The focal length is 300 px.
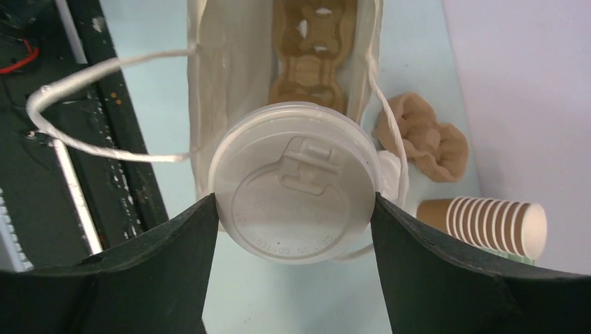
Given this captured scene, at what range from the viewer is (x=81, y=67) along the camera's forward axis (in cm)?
36.5

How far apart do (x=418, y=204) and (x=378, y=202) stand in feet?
1.827

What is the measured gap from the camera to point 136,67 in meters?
0.397

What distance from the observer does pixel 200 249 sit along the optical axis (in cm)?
11.3

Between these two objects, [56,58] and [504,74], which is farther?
[504,74]

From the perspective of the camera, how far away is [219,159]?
13.9 cm

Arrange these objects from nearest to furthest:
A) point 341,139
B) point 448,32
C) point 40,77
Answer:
point 341,139, point 40,77, point 448,32

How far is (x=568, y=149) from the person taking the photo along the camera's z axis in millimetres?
590

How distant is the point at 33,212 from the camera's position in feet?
1.105

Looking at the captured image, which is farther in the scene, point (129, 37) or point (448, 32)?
point (448, 32)

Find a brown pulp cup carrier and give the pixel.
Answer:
(307,62)

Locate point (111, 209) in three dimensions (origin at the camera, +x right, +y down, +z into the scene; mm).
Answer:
(-235, 54, 375)

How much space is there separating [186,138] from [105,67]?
13.0 centimetres

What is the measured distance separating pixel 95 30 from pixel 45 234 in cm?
25.7

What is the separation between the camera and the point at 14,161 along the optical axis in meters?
0.330

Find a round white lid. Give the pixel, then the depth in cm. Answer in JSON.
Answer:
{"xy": [295, 188], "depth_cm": 14.1}

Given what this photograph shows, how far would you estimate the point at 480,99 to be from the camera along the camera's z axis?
703mm

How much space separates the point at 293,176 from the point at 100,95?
366 millimetres

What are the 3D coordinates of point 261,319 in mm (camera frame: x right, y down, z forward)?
(-58, 238, 467)
